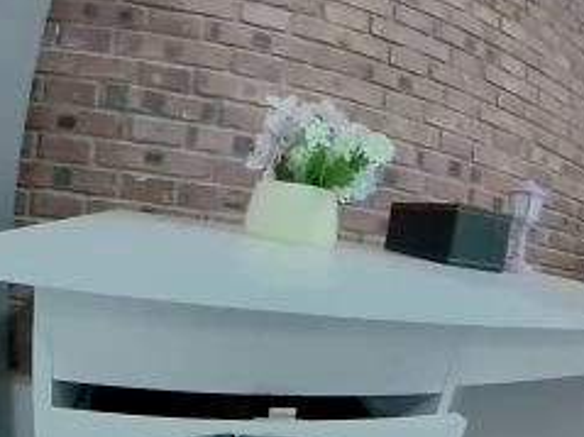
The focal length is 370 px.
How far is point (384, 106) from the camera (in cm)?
81.6
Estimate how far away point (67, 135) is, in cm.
68.8
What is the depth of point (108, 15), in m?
0.665
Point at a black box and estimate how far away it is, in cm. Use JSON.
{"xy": [450, 233], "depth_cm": 53.4}
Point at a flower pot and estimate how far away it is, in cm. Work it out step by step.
Position in the image: (301, 203)
Endpoints: (249, 204), (338, 222)
Apparent span = sqrt((338 - 249)^2 + (222 - 204)^2) = 91 px
True span: about 11.9 cm
Depth = focal length * true span / apparent span = 370 * 11.9 / 91 = 48.4 cm
